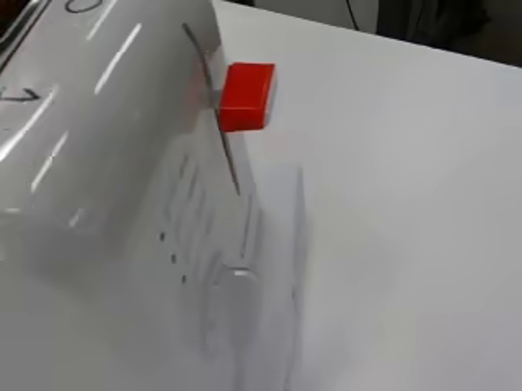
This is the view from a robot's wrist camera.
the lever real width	0.9 in.
